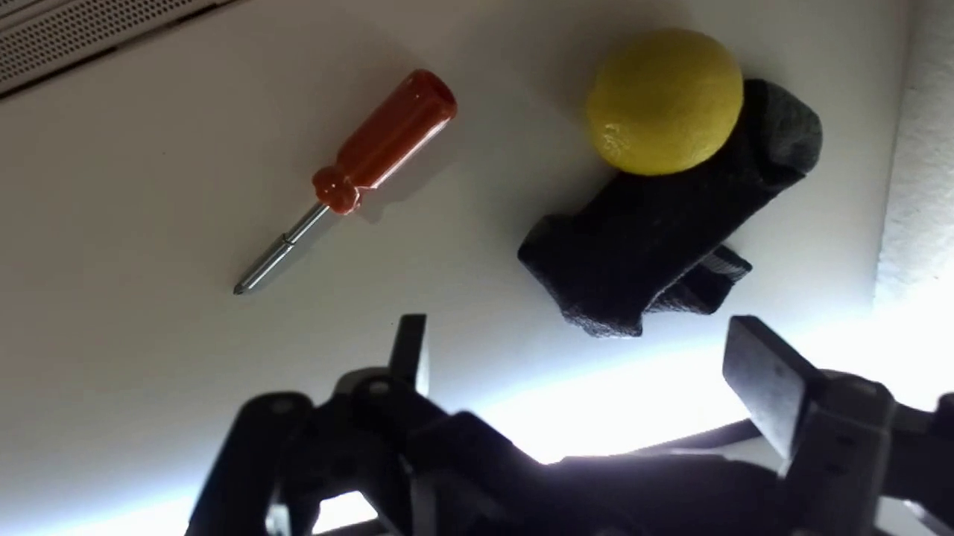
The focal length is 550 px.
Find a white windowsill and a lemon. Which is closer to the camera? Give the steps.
White windowsill: pixel (185, 187), depth ≈ 30.0 cm
Lemon: pixel (665, 102), depth ≈ 24.1 cm
Comparison: 24.1 < 30.0
Closer: lemon
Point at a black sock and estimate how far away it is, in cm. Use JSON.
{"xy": [642, 231], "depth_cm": 30.7}
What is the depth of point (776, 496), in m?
0.076
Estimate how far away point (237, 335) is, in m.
0.370
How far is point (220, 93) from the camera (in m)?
0.271
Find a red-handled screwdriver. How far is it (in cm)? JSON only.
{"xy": [394, 134], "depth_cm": 26.5}
